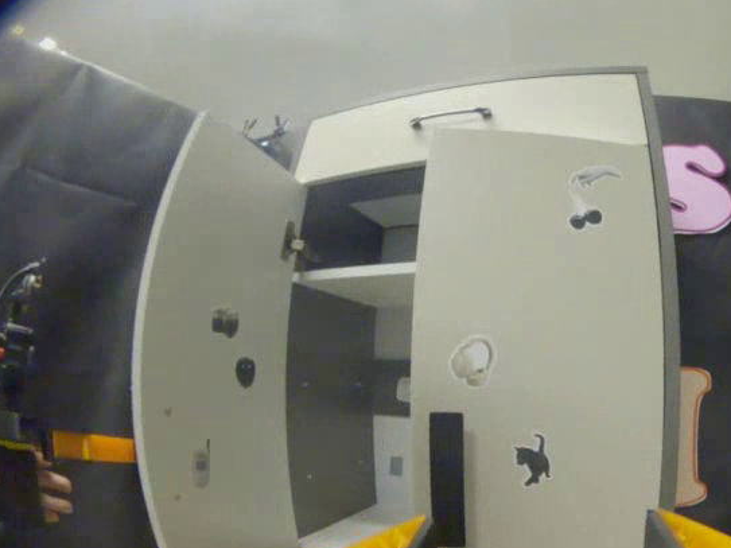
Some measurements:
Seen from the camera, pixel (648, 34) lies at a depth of 153.4 cm.
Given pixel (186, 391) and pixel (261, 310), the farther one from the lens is pixel (261, 310).
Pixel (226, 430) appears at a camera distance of 48.3 cm.
